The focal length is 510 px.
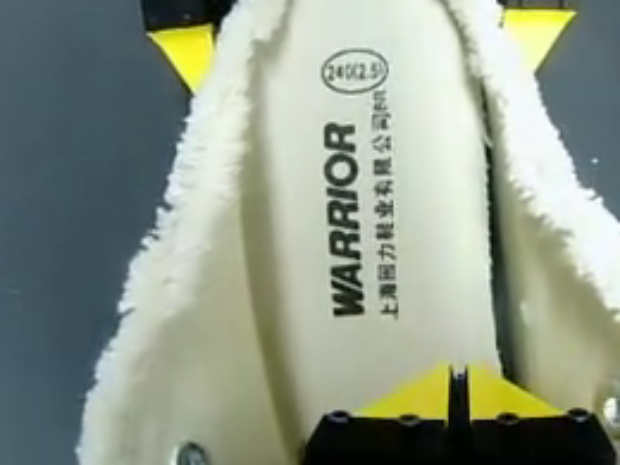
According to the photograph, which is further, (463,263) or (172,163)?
(172,163)

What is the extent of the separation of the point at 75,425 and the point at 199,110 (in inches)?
5.60

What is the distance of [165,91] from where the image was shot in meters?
0.16

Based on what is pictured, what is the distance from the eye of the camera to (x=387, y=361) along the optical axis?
0.13 meters

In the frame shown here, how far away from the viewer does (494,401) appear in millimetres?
86

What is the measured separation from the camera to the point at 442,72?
11.7cm

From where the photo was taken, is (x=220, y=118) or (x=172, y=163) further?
(x=172, y=163)

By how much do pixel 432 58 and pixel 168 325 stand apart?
88 millimetres

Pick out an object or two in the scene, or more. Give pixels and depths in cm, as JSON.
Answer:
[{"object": "insole", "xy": [387, 177], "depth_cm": 12.5}]

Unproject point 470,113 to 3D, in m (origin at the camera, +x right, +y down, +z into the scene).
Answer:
(0.039, -0.030, 0.117)

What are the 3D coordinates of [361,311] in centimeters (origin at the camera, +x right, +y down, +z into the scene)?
(1.3, 2.0, 13.0)

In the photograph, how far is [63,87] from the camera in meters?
0.17

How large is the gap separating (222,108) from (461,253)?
0.222ft

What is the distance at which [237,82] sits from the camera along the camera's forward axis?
105 millimetres

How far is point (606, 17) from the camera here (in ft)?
0.47

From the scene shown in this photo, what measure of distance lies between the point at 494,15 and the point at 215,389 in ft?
0.33

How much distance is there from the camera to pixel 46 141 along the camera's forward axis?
0.548 feet

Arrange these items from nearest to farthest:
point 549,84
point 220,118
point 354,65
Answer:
1. point 220,118
2. point 354,65
3. point 549,84
